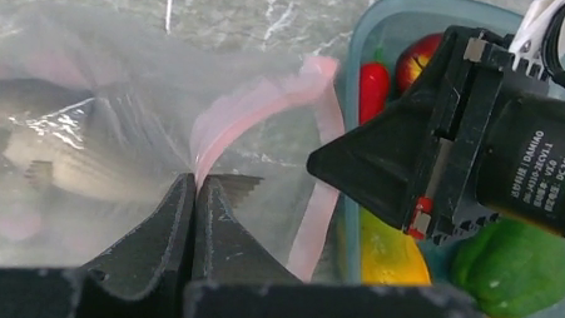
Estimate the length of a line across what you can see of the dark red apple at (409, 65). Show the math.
Physical span ≈ 5.2 cm
Endpoints: (396, 84), (431, 34)
Span in pixels = sqrt((431 - 396)^2 + (84 - 34)^2) = 61 px
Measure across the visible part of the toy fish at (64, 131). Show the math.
Physical span ≈ 8.1 cm
Endpoints: (27, 179), (94, 94)
Span in pixels = sqrt((94 - 27)^2 + (179 - 94)^2) = 108 px
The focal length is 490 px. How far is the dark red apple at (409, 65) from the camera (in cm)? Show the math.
Distance = focal length * physical span / span in pixels = 490 * 5.2 / 61 = 41.8 cm
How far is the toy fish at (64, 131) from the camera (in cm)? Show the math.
Distance = focal length * physical span / span in pixels = 490 * 8.1 / 108 = 36.8 cm
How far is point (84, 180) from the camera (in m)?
0.36
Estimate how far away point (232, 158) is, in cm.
40.7
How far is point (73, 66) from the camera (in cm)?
38.2
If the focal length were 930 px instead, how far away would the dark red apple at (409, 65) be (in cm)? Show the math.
Distance = focal length * physical span / span in pixels = 930 * 5.2 / 61 = 79.3 cm
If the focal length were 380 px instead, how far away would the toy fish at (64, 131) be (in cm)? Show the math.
Distance = focal length * physical span / span in pixels = 380 * 8.1 / 108 = 28.5 cm
